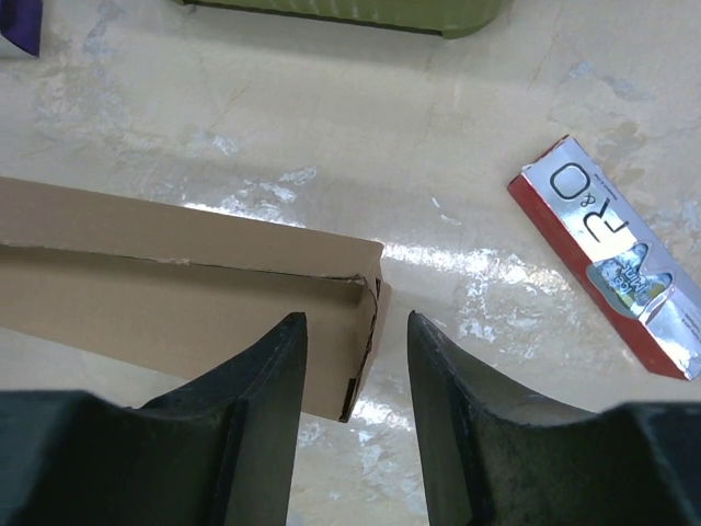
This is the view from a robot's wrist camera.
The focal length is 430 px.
- Gripper to the right of the paper box at (643,290)?
[1] Yes
[2] No
- 2
- Quick check: is the hand left or right of the olive-green plastic tub at (456,19) in the frame?
[1] right
[2] left
- 2
- Image-space vertical direction of the olive-green plastic tub at (456,19) relative to the paper box at (643,290): up or down?
[1] down
[2] up
- 2
